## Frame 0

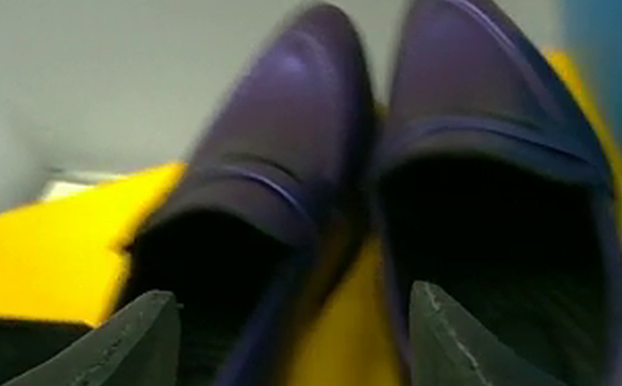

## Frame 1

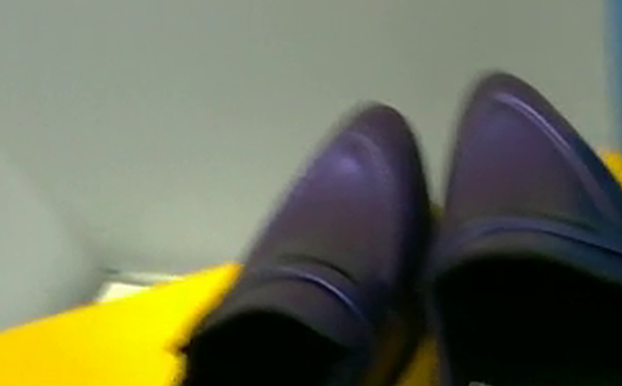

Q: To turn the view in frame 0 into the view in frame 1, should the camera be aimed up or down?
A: Up
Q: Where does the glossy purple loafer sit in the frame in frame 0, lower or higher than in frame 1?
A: Higher
